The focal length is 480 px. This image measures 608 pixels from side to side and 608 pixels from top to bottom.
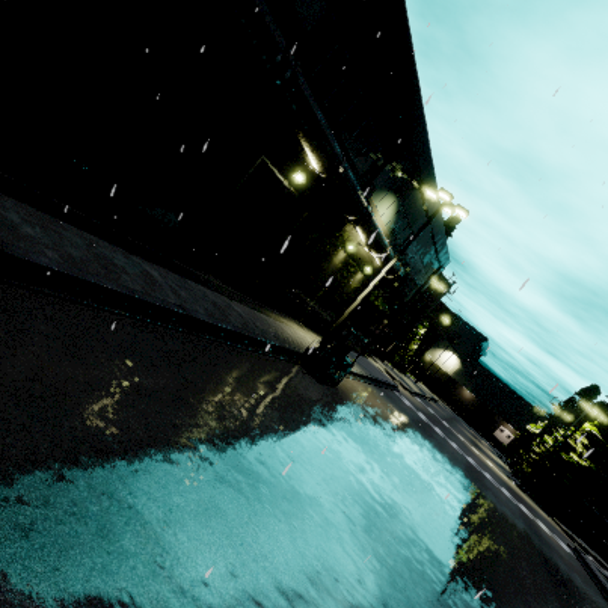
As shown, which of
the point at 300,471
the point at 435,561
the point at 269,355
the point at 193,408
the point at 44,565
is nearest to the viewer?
the point at 44,565

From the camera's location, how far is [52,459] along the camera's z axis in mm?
4248

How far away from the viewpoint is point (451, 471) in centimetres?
2461

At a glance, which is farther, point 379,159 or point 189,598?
point 379,159

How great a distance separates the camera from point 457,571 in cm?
1138

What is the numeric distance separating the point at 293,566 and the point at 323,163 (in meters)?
12.5

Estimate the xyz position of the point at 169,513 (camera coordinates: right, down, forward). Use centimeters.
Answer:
(-141, 216, 500)

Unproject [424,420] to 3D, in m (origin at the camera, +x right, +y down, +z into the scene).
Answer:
(8.55, 8.42, 37.72)

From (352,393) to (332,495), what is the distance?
12.8 meters

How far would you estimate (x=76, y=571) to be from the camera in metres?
3.56

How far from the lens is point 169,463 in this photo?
226 inches

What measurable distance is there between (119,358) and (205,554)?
126 inches

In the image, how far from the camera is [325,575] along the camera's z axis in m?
6.54

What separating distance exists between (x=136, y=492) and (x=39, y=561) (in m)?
1.48

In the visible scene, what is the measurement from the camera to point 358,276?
29.9 metres

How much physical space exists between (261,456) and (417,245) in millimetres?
28127

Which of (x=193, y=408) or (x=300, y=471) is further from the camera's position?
(x=300, y=471)

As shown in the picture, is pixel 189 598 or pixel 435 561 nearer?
pixel 189 598

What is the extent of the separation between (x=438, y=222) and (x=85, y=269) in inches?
1121

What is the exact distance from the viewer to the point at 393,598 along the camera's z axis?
25.0 ft

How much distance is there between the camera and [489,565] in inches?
558

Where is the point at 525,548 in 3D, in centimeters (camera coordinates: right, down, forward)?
(867, 972, 2156)

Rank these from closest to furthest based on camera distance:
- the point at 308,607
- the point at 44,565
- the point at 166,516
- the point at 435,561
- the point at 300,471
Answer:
the point at 44,565 → the point at 166,516 → the point at 308,607 → the point at 300,471 → the point at 435,561
